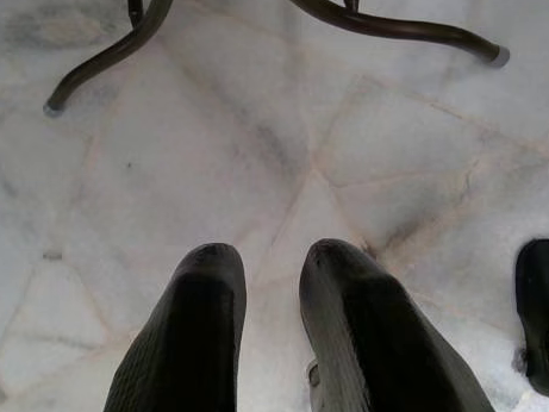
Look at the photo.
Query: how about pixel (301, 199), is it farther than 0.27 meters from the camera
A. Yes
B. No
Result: A
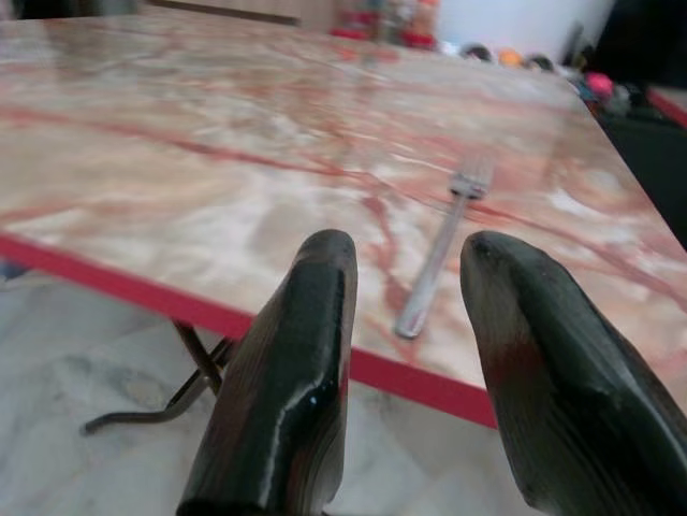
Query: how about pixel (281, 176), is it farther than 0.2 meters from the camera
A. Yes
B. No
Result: A
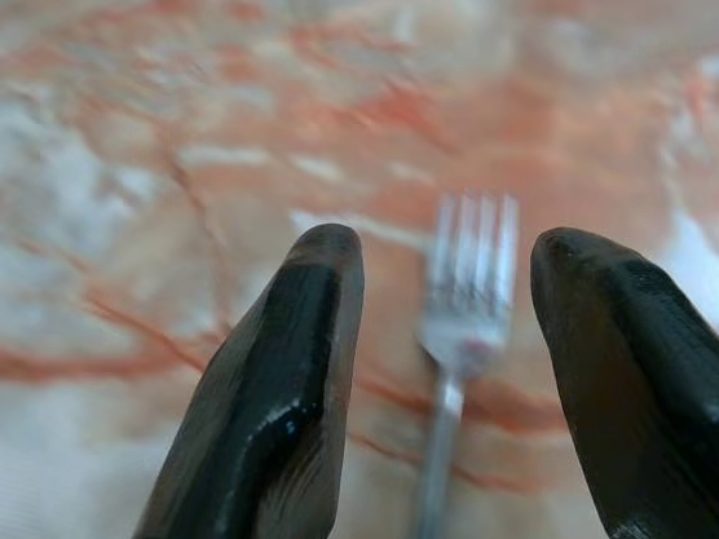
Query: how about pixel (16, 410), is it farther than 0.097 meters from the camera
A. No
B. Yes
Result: B
